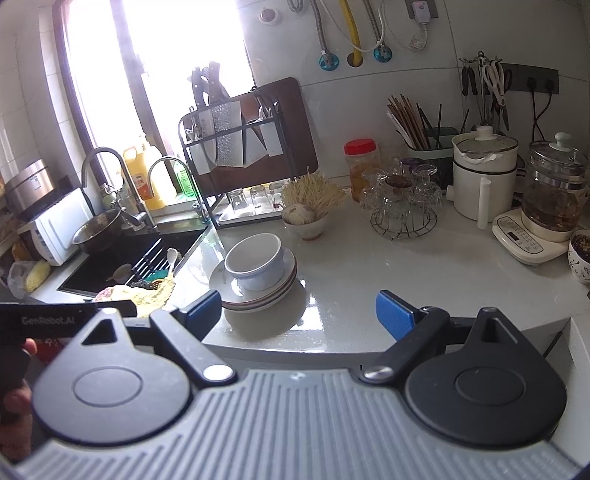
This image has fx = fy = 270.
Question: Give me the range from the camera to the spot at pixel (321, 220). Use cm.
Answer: About 62.4 cm.

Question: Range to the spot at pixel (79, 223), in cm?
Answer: Roughly 103.2 cm.

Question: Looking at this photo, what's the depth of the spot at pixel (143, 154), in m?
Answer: I'd estimate 0.961 m.

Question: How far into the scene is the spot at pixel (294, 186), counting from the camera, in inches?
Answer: That's 27.2 in.

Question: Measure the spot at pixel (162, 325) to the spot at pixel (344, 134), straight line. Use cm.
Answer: Roughly 79.6 cm in a straight line.

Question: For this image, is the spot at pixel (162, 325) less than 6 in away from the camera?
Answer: yes

